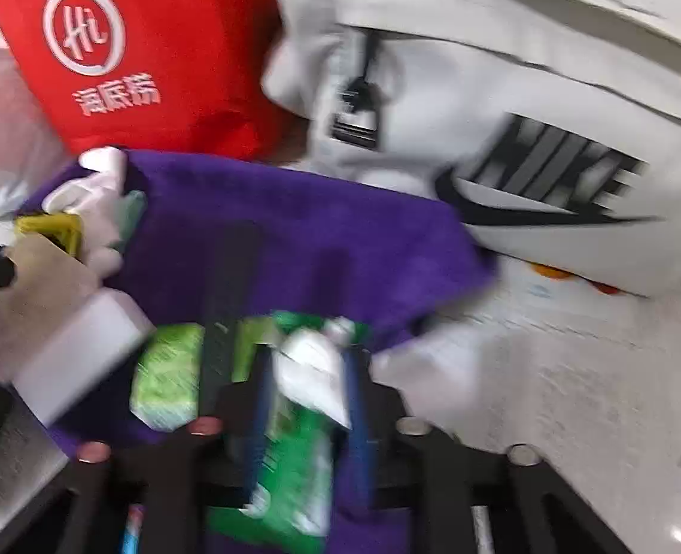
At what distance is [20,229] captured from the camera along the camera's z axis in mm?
196

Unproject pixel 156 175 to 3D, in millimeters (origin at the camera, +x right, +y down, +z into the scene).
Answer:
(-149, -82, 265)

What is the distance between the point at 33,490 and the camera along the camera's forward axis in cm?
14.4

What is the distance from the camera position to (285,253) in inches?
9.07

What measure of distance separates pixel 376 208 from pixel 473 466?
0.16m

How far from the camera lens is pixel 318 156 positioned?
223mm

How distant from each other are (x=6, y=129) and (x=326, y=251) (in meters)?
0.35

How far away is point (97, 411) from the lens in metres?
0.16

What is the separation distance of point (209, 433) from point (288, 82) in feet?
0.72

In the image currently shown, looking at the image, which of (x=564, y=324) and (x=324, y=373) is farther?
(x=564, y=324)

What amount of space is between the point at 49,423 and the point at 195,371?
9.3cm

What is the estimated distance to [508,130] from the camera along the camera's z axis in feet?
0.49

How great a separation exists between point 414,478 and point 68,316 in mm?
180

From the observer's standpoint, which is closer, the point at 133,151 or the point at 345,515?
the point at 345,515

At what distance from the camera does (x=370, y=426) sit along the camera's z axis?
0.268 ft

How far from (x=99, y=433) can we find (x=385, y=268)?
0.19m

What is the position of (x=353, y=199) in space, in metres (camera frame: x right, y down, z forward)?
(0.008, -0.046, 0.216)

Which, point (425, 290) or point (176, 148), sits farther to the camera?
point (176, 148)

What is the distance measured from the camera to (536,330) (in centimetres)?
19.2

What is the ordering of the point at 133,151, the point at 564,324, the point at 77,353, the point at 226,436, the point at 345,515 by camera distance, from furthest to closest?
the point at 133,151 > the point at 564,324 > the point at 77,353 > the point at 345,515 > the point at 226,436

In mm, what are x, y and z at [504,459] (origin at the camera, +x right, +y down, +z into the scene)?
(38, 41, 70)

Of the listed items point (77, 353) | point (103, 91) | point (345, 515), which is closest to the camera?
point (345, 515)

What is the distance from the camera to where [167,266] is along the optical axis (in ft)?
0.77
